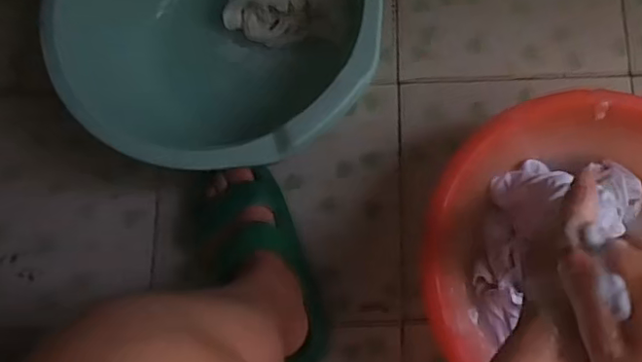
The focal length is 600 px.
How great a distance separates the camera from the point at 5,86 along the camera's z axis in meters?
0.91

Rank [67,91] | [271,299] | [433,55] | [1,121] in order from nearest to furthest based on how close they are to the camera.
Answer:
[271,299] → [67,91] → [433,55] → [1,121]

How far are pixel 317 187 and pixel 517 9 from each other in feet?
1.14

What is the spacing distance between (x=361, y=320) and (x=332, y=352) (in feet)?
0.15

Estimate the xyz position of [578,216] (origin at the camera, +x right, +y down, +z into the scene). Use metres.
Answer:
(0.167, 0.023, 0.366)

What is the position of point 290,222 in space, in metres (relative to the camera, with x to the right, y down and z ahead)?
(-0.032, 0.049, 0.740)

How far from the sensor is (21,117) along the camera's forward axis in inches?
35.09

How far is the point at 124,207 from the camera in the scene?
808mm

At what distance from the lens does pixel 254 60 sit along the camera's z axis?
0.81 meters

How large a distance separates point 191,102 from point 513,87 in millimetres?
407

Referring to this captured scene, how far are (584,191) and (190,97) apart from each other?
0.54m

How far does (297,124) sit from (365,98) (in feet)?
0.64

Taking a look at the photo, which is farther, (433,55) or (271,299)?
(433,55)

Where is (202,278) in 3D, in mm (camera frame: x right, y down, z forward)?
(-131, 113, 742)

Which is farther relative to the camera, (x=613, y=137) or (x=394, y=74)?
(x=394, y=74)

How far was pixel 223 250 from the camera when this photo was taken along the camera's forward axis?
28.70 inches

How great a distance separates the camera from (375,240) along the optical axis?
72.3cm

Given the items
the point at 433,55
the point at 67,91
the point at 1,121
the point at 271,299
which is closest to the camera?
the point at 271,299

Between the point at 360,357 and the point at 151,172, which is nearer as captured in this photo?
the point at 360,357

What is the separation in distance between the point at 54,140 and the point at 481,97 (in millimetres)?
577

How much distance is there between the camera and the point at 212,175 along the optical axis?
741mm

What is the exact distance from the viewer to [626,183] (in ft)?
2.02

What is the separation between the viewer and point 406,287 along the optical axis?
715 mm
